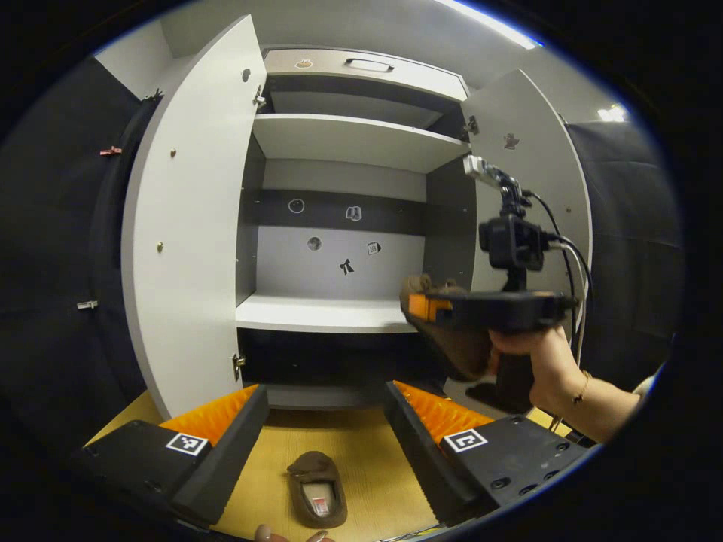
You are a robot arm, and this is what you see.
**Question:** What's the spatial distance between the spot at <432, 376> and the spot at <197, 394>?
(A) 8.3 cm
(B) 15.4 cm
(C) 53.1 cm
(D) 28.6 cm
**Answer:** C

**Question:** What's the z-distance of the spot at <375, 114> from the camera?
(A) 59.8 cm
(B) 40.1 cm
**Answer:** A

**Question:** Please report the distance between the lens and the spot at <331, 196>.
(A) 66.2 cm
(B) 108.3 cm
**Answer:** A

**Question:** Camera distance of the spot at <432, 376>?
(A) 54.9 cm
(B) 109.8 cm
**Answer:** A

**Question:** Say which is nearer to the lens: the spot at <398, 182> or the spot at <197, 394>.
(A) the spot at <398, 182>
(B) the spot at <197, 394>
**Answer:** B

